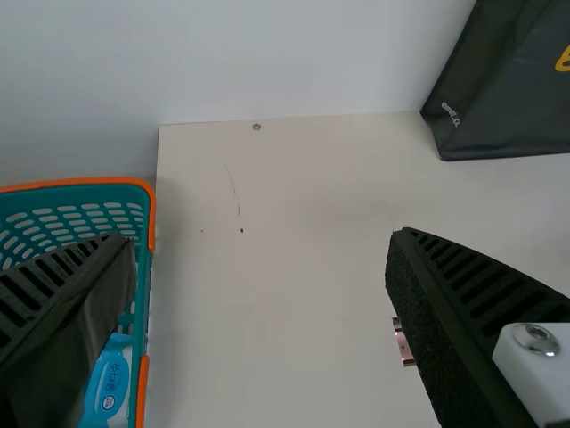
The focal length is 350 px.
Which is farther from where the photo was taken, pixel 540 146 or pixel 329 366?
pixel 540 146

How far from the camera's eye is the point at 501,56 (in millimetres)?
460

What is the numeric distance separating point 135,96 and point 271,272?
35.0cm

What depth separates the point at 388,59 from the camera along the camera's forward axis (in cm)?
55.9

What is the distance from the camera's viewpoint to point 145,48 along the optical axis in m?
0.485

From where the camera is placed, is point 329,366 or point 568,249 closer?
point 329,366

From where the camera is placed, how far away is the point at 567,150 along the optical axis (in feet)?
2.059

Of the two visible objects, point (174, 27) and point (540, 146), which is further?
point (540, 146)

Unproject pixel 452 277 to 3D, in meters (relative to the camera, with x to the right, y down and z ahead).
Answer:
(0.043, 0.018, 0.088)

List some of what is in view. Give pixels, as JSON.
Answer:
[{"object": "basket", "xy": [141, 224]}]

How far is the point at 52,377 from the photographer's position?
0.232ft

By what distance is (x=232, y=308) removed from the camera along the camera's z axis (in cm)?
45.2

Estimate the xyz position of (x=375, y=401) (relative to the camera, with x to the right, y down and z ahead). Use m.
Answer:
(0.106, 0.227, 0.406)

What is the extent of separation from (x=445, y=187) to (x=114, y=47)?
1.791 feet

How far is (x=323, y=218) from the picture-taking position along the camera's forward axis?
0.530 meters

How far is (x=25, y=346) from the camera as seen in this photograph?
67 millimetres

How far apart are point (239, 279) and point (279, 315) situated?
0.072m

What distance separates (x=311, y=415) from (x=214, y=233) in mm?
265
